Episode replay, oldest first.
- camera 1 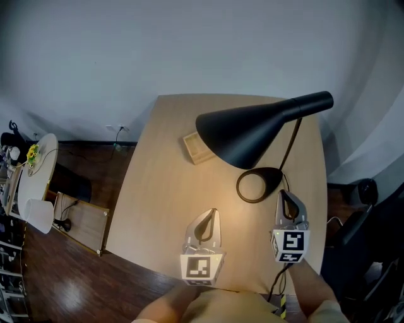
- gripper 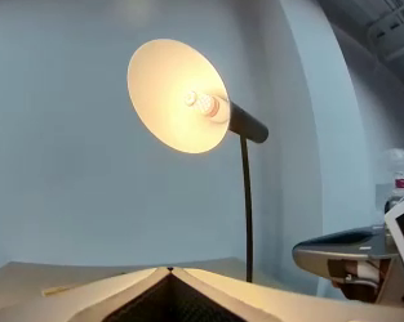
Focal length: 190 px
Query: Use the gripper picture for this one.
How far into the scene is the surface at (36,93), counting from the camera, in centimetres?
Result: 67.1 cm
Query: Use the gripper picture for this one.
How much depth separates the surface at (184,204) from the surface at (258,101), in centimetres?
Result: 26.3 cm
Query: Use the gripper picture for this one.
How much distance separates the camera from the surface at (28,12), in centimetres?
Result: 68.9 cm
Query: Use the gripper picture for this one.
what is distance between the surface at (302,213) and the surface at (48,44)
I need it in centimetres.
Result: 152.6 cm
